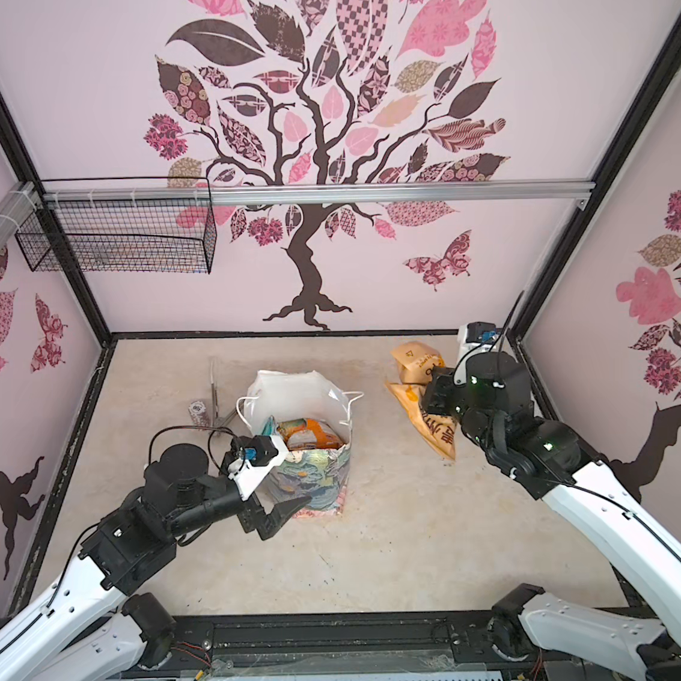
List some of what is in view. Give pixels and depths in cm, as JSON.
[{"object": "metal tongs", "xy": [213, 390], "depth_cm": 109.5}]
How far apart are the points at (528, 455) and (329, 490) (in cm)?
39.6
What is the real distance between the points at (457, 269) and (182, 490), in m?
0.940
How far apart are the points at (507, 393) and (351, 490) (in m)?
0.514
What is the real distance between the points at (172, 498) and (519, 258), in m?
1.049
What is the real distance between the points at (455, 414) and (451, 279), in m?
0.664
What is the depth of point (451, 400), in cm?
62.5
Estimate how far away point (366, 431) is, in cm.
103.3
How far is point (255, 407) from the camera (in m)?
0.846
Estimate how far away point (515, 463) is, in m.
0.494
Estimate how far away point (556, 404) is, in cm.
113.2
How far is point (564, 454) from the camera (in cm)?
48.7
